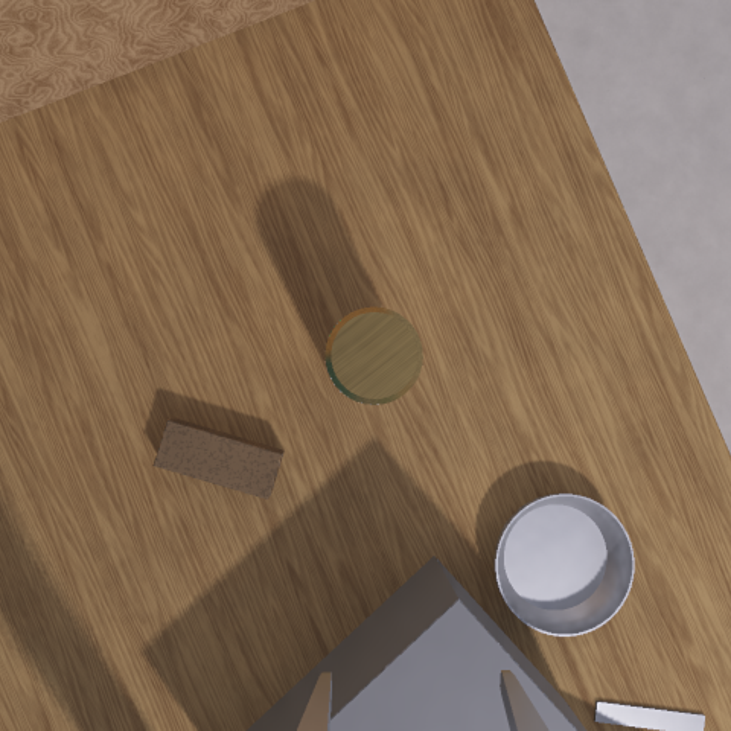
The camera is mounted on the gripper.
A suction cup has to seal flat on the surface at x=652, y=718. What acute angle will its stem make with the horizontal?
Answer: About 89°
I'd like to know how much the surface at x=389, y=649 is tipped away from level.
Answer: About 90°
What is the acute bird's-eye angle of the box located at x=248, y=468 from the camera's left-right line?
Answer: About 17°
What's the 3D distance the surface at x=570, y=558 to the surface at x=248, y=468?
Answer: About 284 mm
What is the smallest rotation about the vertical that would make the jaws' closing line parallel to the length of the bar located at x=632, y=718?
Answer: About 9°
